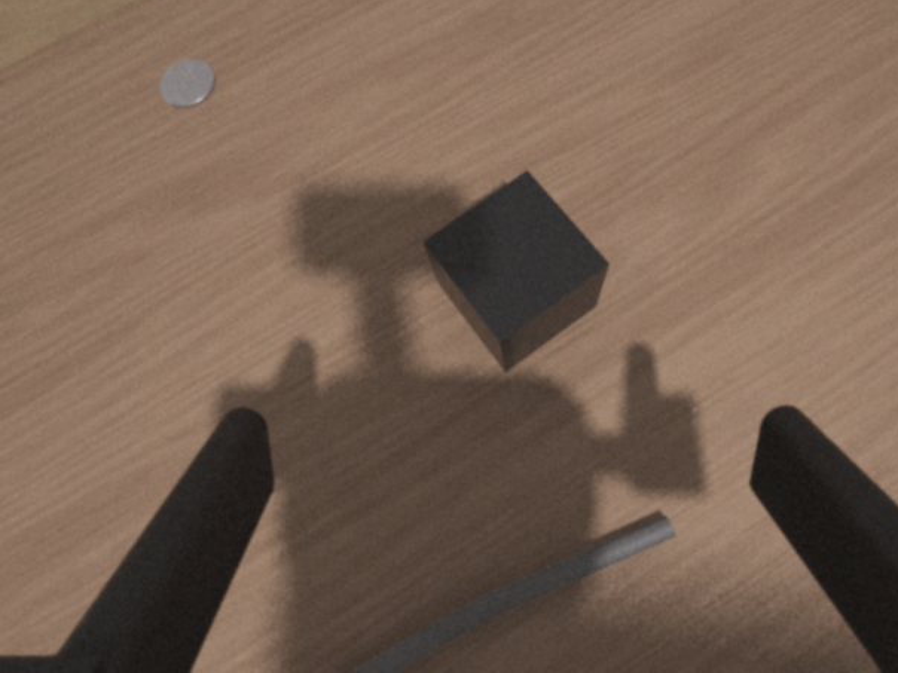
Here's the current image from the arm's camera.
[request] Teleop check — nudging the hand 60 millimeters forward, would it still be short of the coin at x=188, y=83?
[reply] Yep
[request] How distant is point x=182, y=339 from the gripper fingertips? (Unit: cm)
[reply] 13.5 centimeters
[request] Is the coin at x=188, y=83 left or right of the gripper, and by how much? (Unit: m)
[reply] 0.110 meters left
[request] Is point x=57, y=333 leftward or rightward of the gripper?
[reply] Left
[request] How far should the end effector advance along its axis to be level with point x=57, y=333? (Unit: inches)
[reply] 3.8 inches
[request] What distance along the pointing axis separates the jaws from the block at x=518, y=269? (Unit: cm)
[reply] 5.7 centimeters
